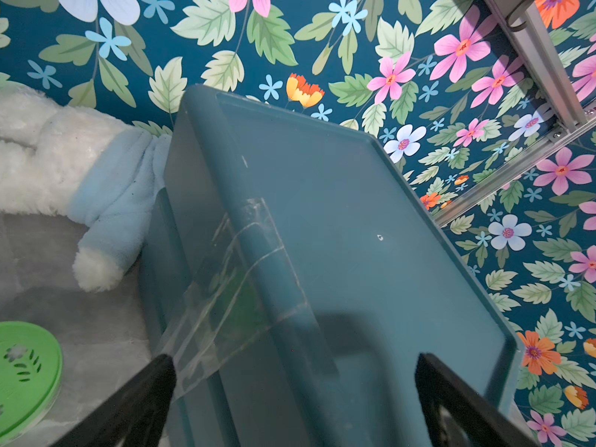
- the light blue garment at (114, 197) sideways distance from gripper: Left by 171 millimetres.
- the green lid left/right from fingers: Left by 192 millimetres.
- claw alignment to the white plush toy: Left by 201 millimetres, then up by 33 millimetres.
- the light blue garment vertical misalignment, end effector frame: Up by 6 millimetres.
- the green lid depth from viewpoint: 162 millimetres.
